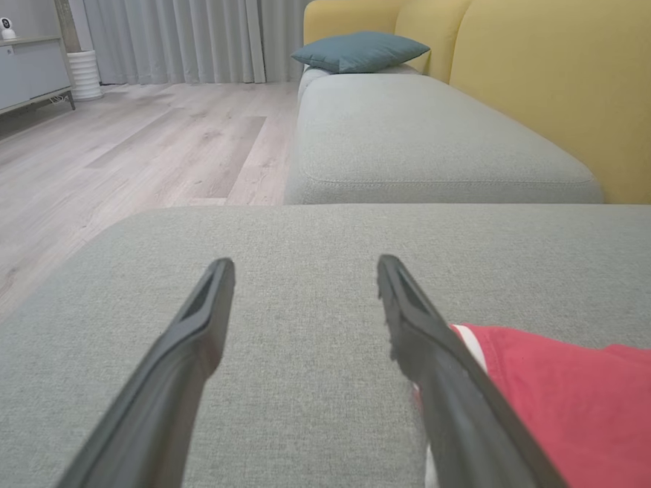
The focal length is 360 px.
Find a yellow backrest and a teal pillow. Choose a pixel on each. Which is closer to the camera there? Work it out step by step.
Yellow backrest: pixel (622, 58), depth ~ 62.5 cm
Teal pillow: pixel (361, 52), depth ~ 155.8 cm
Compare the depths: 62.5 < 155.8
Closer: yellow backrest
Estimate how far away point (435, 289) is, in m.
0.299
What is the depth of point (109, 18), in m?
3.346
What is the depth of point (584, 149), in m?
0.715
